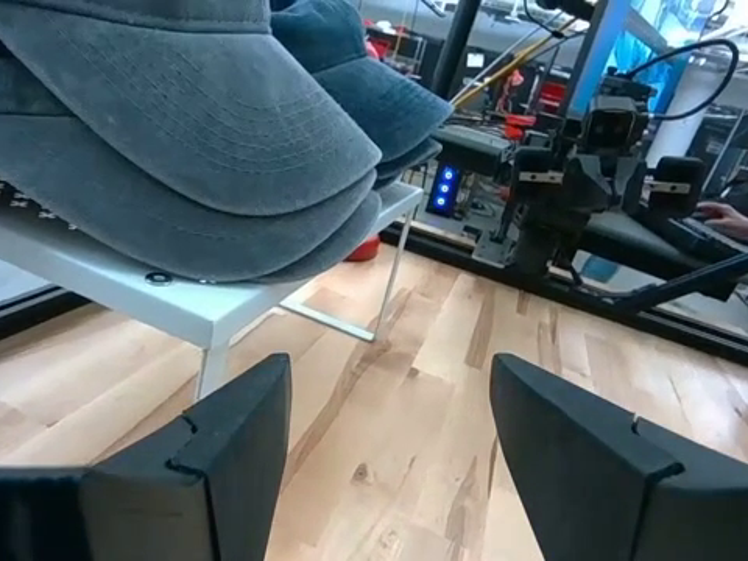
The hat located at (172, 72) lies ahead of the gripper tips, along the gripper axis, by 94 mm.
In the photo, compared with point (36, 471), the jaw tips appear higher.
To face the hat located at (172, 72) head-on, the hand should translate 72 mm left and 65 mm up.
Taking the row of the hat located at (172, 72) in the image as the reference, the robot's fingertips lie below it.
